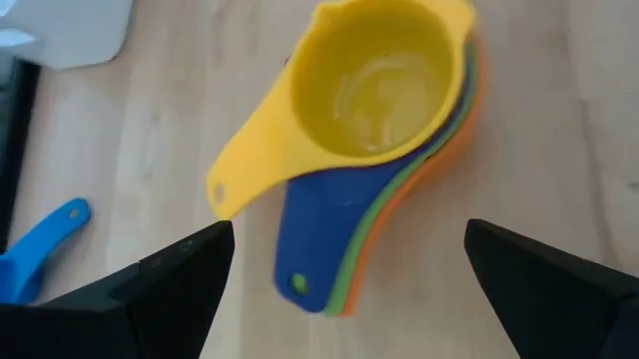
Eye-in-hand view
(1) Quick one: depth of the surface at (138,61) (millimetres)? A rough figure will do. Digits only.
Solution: 297
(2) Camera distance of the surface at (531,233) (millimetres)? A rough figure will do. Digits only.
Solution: 150
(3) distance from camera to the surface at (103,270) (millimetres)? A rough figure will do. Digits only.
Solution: 266
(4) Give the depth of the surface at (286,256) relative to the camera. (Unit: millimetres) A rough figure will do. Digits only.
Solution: 142
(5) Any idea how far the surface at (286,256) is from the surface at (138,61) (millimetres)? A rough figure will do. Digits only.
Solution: 262
